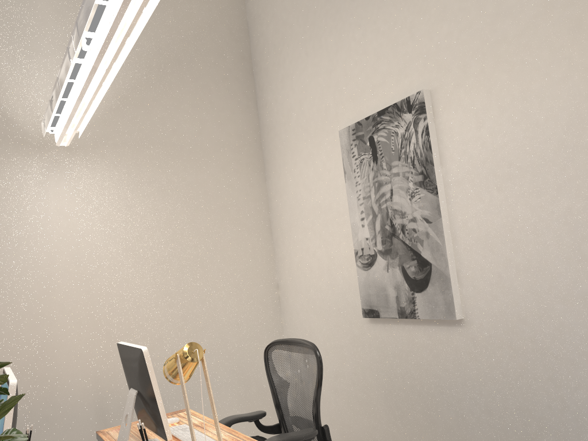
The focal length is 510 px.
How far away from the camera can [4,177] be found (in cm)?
318

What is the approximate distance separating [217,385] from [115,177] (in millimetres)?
1651

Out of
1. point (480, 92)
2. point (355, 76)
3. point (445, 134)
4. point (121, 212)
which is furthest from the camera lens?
point (121, 212)

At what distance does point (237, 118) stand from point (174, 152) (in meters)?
0.63

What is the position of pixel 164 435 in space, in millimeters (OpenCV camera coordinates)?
(-559, 894, 2196)

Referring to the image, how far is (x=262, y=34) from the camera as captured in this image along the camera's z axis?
4.07m

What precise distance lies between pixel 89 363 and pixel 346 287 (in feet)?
5.69

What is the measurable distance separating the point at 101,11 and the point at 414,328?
2155mm

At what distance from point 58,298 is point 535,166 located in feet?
9.31

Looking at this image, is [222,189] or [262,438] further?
[222,189]

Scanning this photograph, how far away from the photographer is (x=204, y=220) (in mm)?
3835

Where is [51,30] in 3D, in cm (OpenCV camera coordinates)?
(-164, -134, 344)

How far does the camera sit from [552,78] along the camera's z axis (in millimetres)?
2091

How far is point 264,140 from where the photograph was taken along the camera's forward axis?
4147 mm

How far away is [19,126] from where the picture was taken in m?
3.26

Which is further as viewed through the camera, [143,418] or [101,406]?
[101,406]

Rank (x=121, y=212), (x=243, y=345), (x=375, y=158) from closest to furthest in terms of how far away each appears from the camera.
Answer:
(x=375, y=158) → (x=121, y=212) → (x=243, y=345)

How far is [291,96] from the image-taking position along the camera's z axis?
3.77m

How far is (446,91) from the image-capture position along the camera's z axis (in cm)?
255

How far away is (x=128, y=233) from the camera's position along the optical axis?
353cm

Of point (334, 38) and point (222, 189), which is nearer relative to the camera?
point (334, 38)

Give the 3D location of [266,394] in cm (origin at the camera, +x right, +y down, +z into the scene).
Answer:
(-21, 128, 391)

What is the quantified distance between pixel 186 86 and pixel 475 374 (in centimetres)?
286
